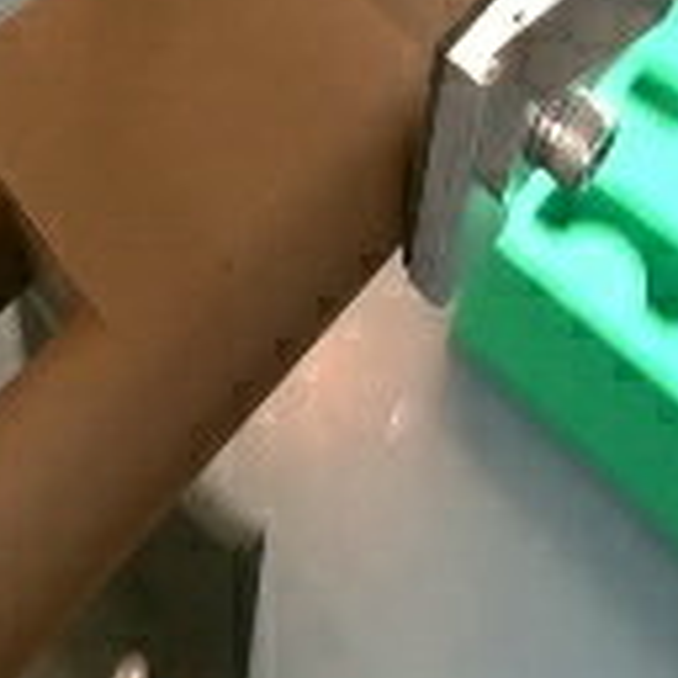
The range from the camera to the point at <251, 442> is 0.32 m.
The depth at the point at <521, 378> is 0.34 m.
Comparing how far the point at <537, 574> and the point at <256, 45> are from the camera, the farther is the point at <537, 574>.
The Euclidean distance from the point at <643, 235> to the point at <537, 574> measures 0.11 m.
Seen from the camera, the point at <161, 463> lies at a depth of 0.11 m.
The depth of the point at <627, 447> is 0.32 m.
